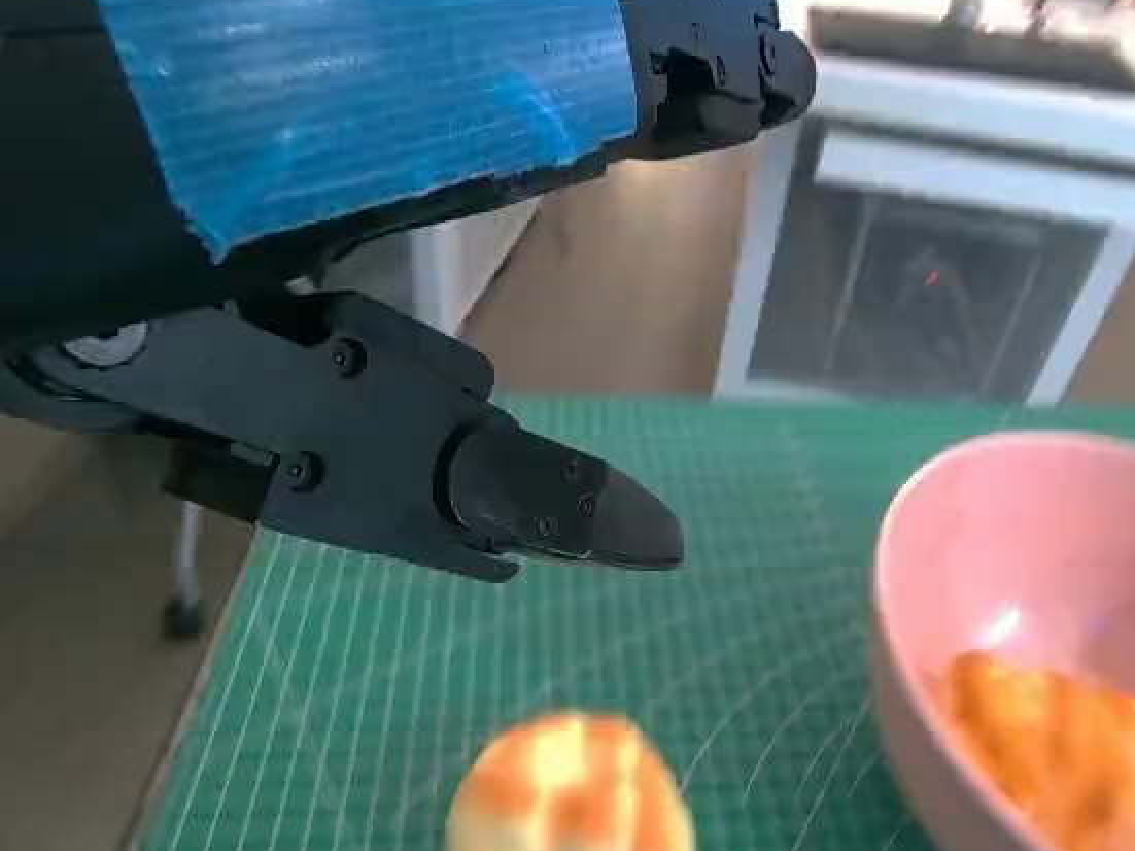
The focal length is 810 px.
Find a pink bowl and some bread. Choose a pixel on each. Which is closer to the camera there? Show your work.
Pink bowl: at (1101, 559), depth ≈ 32.1 cm
Bread: at (569, 786), depth ≈ 23.3 cm
Comparison: 23.3 < 32.1
Closer: bread
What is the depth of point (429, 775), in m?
0.28
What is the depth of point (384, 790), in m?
0.27
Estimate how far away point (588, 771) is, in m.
0.24
